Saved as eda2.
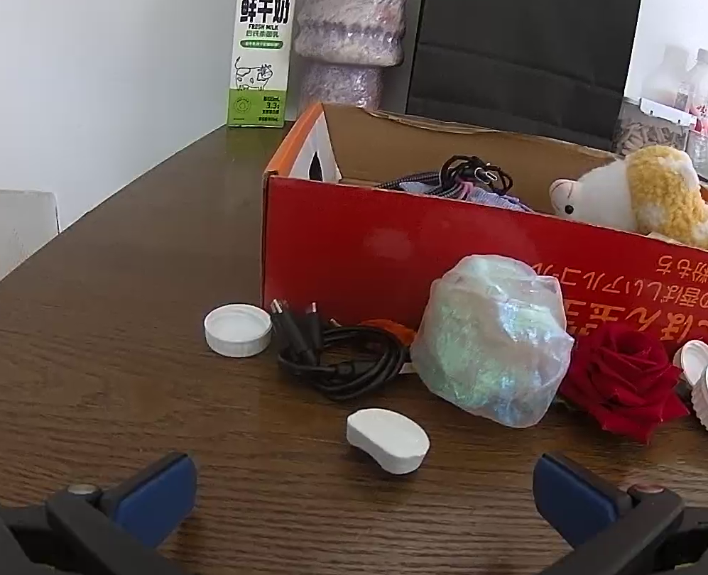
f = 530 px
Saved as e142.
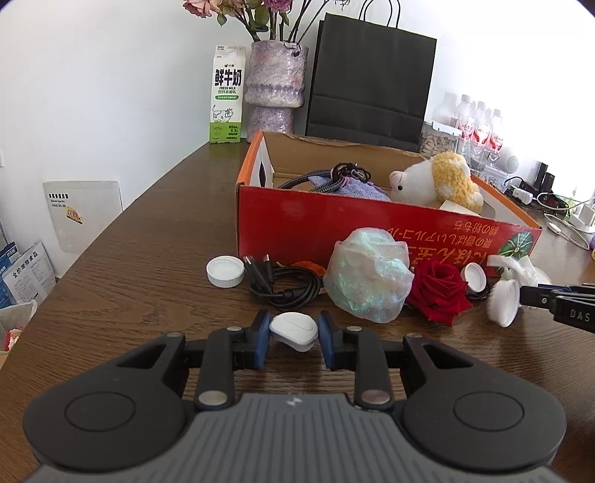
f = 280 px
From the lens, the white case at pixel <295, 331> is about 136 mm away.
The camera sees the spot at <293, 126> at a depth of 603 mm.
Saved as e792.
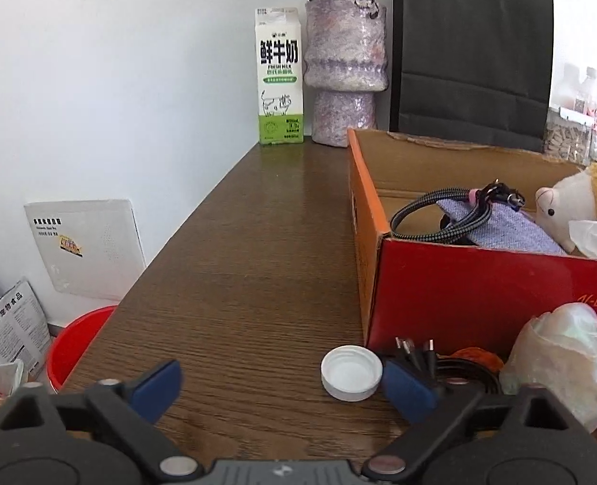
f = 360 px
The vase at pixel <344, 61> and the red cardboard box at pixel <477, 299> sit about 433 mm from each other.
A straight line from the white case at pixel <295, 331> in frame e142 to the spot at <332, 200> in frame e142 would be 100 mm long.
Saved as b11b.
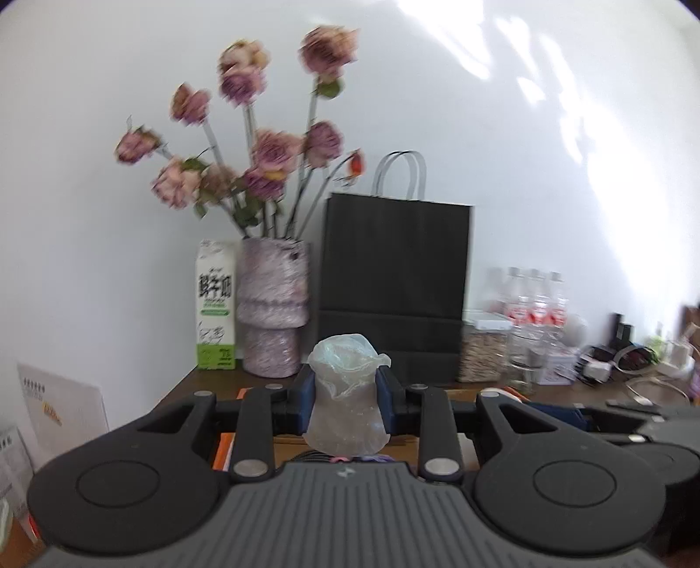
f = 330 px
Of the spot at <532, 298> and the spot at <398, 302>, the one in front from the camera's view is the spot at <398, 302>.
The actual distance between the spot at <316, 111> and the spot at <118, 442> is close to 676 mm.
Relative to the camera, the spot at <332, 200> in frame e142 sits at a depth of 195 mm.
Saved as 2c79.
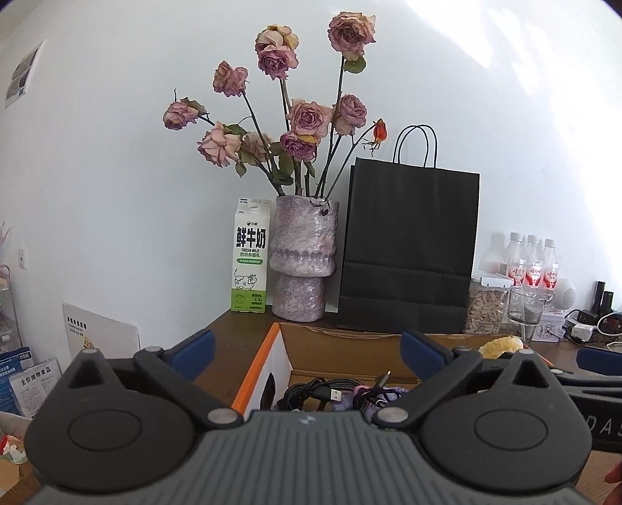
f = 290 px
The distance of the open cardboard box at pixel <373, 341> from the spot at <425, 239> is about 260 mm.
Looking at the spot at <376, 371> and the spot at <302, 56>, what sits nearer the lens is the spot at <376, 371>.
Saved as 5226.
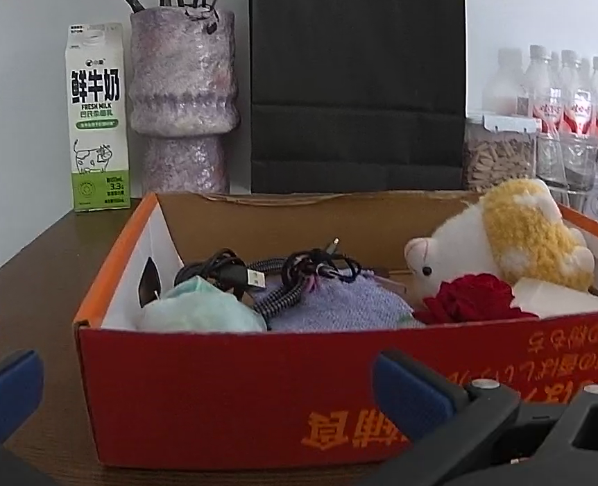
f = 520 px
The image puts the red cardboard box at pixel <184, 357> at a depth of 181 mm.
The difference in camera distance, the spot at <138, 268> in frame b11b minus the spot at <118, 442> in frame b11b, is 564 mm.
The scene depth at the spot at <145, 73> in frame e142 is 565 mm.
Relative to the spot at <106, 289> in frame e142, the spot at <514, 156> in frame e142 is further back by 405 mm.
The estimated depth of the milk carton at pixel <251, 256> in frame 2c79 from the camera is 577 mm.
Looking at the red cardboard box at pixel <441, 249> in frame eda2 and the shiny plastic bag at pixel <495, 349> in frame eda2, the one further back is the red cardboard box.
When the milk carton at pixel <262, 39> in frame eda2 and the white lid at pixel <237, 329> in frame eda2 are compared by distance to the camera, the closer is the white lid.
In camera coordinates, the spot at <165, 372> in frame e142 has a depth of 68 mm.
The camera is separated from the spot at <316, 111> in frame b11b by 596 mm.
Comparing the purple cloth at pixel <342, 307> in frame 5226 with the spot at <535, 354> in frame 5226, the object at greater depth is the purple cloth at pixel <342, 307> in frame 5226.
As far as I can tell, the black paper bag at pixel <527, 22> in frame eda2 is 541 mm from the camera.
